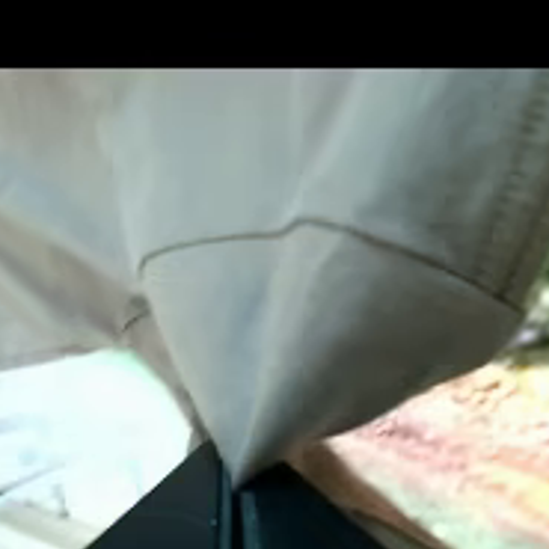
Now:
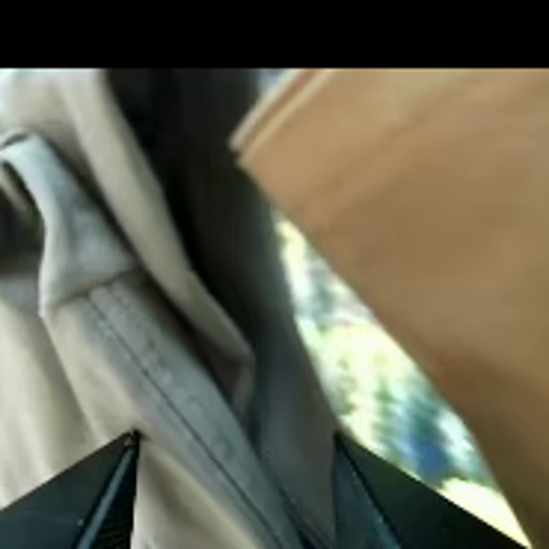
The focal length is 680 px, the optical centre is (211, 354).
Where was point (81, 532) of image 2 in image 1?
on the gripper
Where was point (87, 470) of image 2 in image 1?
on the gripper
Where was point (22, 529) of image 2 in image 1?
on the gripper
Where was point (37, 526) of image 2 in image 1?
on the gripper
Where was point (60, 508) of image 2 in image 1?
on the gripper
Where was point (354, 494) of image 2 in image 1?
on the gripper
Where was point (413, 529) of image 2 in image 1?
on the gripper
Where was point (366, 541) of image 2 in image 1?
on the gripper
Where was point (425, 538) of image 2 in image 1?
on the gripper
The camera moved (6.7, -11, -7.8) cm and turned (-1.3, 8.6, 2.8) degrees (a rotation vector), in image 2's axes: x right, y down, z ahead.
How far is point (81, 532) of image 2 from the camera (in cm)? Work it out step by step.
Match in image 1: it moves with the camera, so can't triangulate
Depth by eye ≈ 11.0 cm
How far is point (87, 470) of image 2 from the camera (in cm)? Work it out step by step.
Match in image 1: it moves with the camera, so can't triangulate
Depth by eye ≈ 13.5 cm
